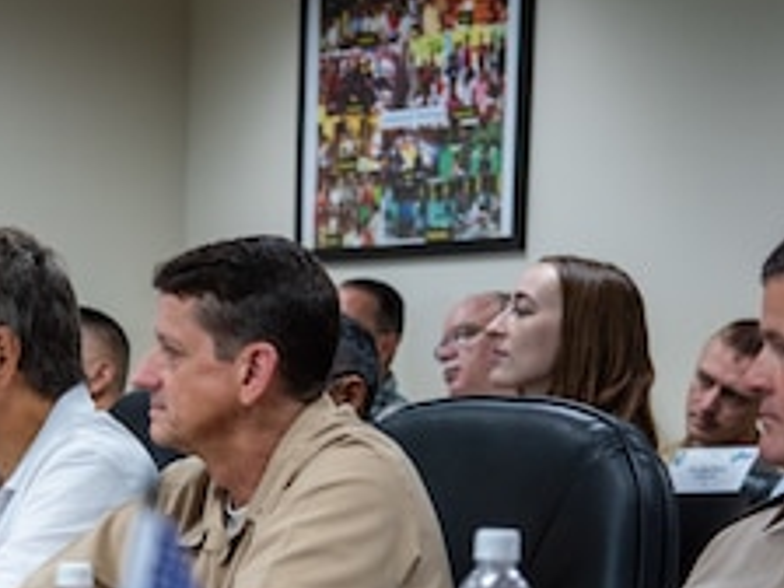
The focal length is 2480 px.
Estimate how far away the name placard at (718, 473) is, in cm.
393.2
